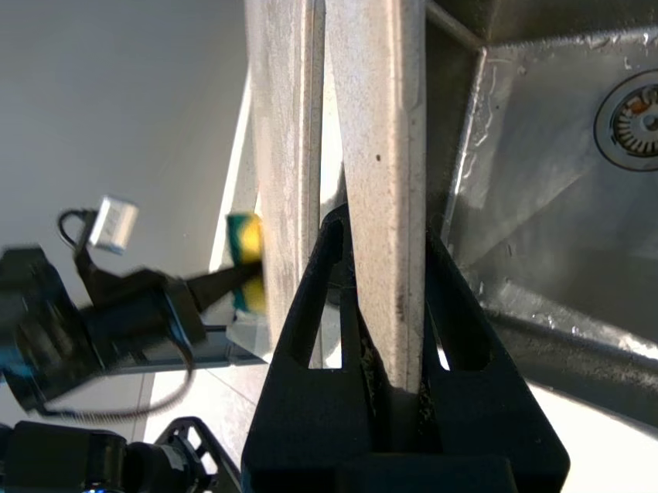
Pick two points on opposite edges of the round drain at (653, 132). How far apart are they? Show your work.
Physical size: about 11.1 cm
Edges: (653, 71), (653, 169)
Size in the image = 169 - 71 = 98 px
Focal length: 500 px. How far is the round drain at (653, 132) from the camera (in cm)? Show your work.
Depth = focal length * physical size / size in the image = 500 * 11.1 / 98 = 56.6 cm
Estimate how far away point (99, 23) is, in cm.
55.8
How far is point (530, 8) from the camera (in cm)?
59.1
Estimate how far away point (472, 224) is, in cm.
70.0
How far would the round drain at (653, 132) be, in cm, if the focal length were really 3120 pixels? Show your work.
Depth = focal length * physical size / size in the image = 3120 * 11.1 / 98 = 353.4 cm
